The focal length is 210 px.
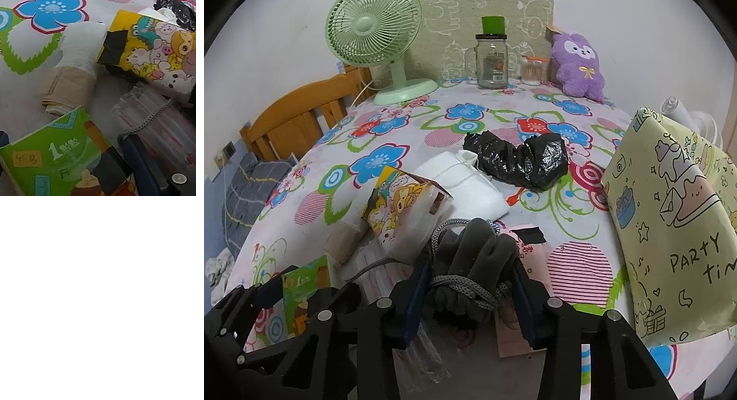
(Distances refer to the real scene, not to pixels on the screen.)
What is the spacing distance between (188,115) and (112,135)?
53mm

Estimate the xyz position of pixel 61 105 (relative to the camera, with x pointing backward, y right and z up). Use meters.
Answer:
(-0.133, -0.023, -0.005)

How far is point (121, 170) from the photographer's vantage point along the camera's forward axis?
9.8cm

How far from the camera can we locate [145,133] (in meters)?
0.123

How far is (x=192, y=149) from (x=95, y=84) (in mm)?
84

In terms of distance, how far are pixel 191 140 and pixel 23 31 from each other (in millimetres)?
172

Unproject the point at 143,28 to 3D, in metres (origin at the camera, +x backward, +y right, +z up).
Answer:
(-0.146, 0.034, 0.050)

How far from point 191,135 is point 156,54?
58 millimetres

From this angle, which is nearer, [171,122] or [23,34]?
[171,122]

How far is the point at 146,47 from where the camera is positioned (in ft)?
0.465

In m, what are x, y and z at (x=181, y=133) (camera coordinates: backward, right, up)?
(-0.123, 0.053, -0.022)

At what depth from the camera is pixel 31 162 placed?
9.3 cm

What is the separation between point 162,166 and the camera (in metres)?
0.089

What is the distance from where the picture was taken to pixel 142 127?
0.125 meters

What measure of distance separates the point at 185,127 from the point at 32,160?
0.093m

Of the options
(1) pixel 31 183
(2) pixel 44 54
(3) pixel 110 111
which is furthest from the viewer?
(2) pixel 44 54

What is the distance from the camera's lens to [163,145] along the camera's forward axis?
0.393 ft

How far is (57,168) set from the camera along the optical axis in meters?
0.094

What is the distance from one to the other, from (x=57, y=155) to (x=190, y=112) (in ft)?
0.302

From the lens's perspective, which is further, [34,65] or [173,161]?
[34,65]

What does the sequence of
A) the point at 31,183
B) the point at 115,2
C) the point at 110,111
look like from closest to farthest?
the point at 31,183 < the point at 110,111 < the point at 115,2

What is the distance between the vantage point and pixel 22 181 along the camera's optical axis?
0.087m

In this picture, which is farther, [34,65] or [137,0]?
[137,0]
